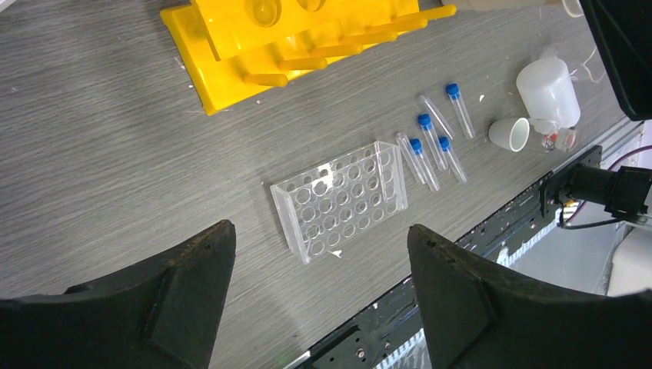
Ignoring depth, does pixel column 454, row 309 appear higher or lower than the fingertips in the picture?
Pixel column 454, row 309 is lower in the picture.
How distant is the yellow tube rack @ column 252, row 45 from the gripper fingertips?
The gap is 11.1 cm.
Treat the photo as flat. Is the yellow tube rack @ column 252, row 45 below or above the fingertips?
In the photo, the yellow tube rack @ column 252, row 45 is above the fingertips.
